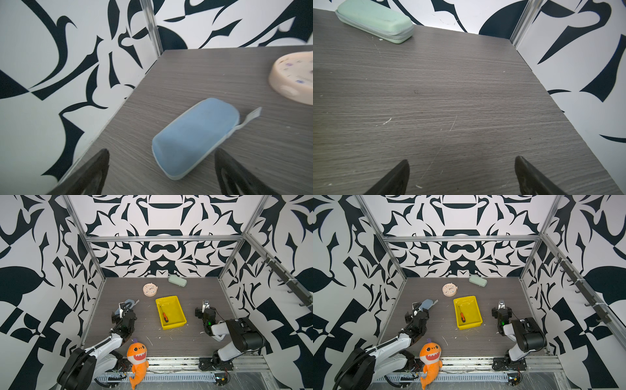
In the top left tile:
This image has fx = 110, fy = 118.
The image puts point 138,136 at a depth of 26.6 cm.
The image puts the blue pouch seen at 195,135 at a depth of 19.8 cm.
The image puts point 201,27 at a depth of 46.2 cm.
The image puts point 264,9 at a depth of 35.3 cm.
The image puts point 268,9 at a depth of 34.8 cm.
The image puts point 164,175 at a depth of 19.8 cm.
Seen from the camera, point 138,138 lies at a depth of 26.3 cm.
